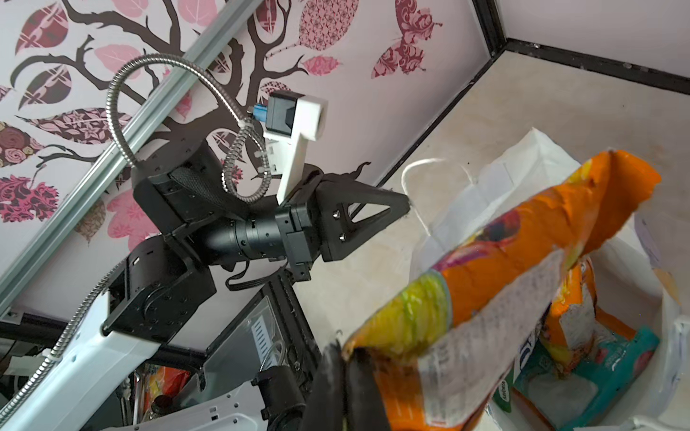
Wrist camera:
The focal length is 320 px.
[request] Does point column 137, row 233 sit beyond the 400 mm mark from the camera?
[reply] Yes
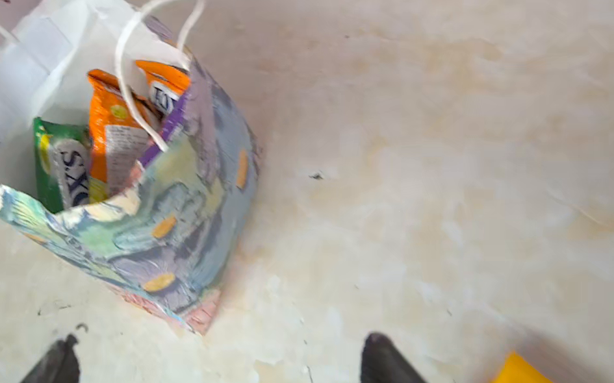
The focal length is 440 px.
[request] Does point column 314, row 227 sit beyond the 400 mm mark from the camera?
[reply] Yes
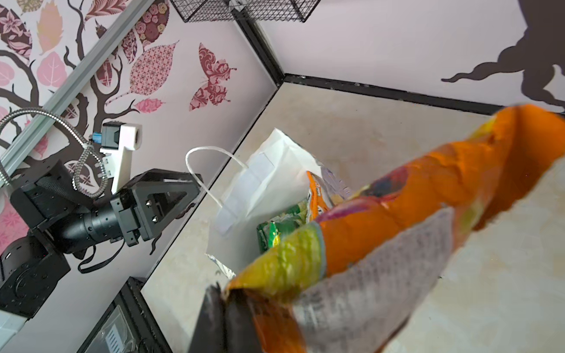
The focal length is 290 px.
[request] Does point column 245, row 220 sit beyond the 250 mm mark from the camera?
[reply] Yes
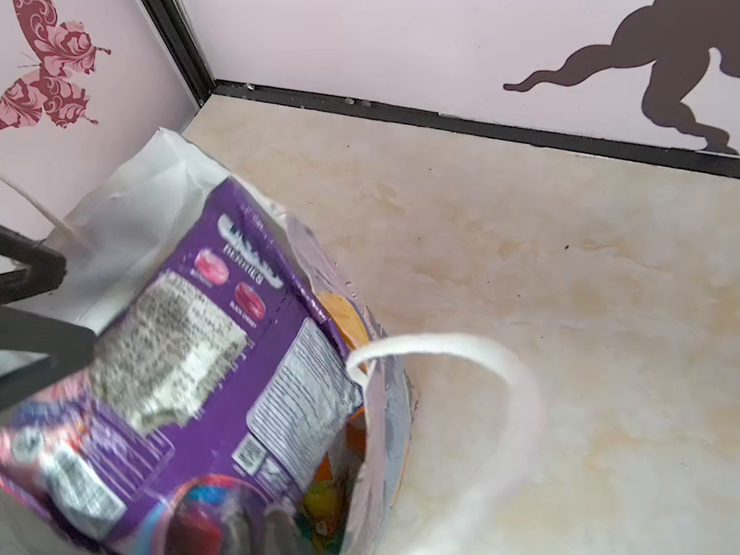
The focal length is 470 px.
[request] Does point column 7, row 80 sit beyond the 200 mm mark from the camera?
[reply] Yes
